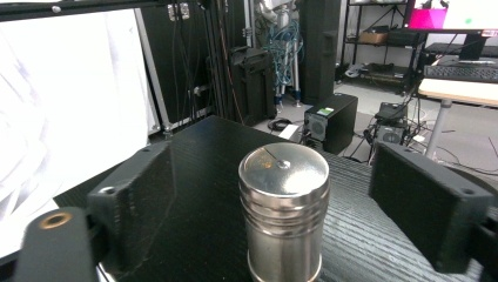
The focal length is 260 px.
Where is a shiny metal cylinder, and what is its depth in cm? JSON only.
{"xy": [282, 214], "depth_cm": 10.2}
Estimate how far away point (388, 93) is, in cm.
259.8
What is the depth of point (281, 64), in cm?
220.3
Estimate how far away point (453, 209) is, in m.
0.063
